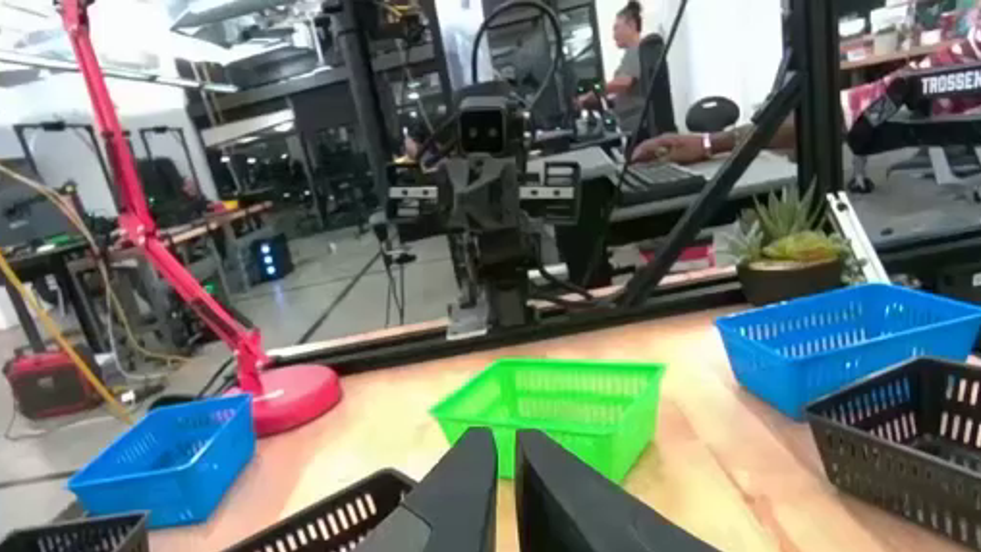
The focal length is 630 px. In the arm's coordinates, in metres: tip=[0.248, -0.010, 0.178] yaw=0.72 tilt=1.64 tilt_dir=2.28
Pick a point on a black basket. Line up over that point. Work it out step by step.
Black basket: at (933, 435)
Where the gripper would land: below the image
Offset right in the image ≈ 0.271 m
Offset up in the image ≈ 0.270 m
Image right, in the arm's axes = (cos(yaw), sin(yaw)) = (cos(0.72), sin(0.72)) = (0.752, 0.659)
Image up, in the arm's axes = (-sin(yaw), cos(yaw)) = (-0.659, 0.752)
Move = offset right * image right + offset up * image up = 0.271 * (0.752, 0.659) + 0.270 * (-0.659, 0.752) = (0.026, 0.382) m
Goal = tip + move = (0.248, -0.010) + (0.026, 0.382) = (0.274, 0.372) m
Distance to move = sqrt(0.026^2 + 0.382^2) = 0.383 m
Lined up to begin with (within 0.02 m)? 0.383 >= 0.02, so no
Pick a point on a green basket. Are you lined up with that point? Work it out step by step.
Green basket: at (578, 398)
Where the gripper would land: below the image
Offset right in the image ≈ 0.067 m
Offset up in the image ≈ 0.386 m
Image right, in the arm's axes = (cos(yaw), sin(yaw)) = (cos(0.72), sin(0.72)) = (0.752, 0.659)
Image up, in the arm's axes = (-sin(yaw), cos(yaw)) = (-0.659, 0.752)
Move = offset right * image right + offset up * image up = 0.067 * (0.752, 0.659) + 0.386 * (-0.659, 0.752) = (-0.204, 0.334) m
Goal = tip + move = (0.248, -0.010) + (-0.204, 0.334) = (0.044, 0.324) m
Distance to move = sqrt((-0.204)^2 + 0.334^2) = 0.391 m
Lined up (within 0.02 m)? 0.391 >= 0.02, so no
